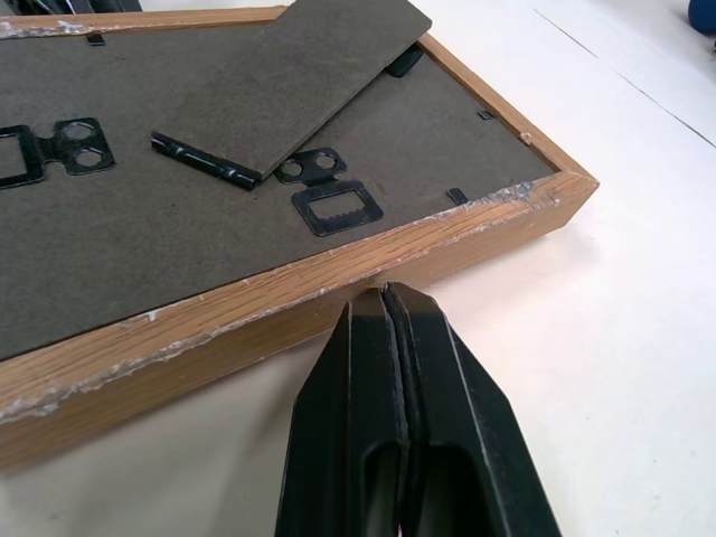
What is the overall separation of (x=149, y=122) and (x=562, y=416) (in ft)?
0.454

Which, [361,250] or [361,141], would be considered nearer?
[361,250]

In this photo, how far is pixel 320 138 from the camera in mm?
132

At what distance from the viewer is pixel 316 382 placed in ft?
0.224

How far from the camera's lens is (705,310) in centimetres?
15.4

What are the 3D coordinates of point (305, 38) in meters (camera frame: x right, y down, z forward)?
(-0.015, -0.077, 0.147)

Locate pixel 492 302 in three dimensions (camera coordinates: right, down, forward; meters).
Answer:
(0.045, 0.011, 0.142)

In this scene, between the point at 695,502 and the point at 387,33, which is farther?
the point at 387,33

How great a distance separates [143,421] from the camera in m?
0.097

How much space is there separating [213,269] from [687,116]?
0.282m

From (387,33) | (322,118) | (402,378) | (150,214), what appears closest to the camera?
(402,378)

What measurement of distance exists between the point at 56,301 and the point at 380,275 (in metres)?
0.065

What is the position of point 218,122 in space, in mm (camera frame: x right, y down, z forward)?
(-36, -40, 120)

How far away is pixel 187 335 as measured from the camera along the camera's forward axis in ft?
0.261

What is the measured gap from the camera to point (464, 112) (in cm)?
15.9

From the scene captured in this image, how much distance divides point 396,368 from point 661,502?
0.095 m

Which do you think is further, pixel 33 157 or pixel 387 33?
pixel 387 33

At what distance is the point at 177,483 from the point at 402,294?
6.1cm

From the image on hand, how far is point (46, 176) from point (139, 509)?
7.7cm

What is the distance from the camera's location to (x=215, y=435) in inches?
3.86

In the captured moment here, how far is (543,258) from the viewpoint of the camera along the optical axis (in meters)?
0.157

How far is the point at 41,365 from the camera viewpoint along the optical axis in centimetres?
7.2

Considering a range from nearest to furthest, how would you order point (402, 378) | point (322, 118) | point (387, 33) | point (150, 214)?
point (402, 378)
point (150, 214)
point (322, 118)
point (387, 33)
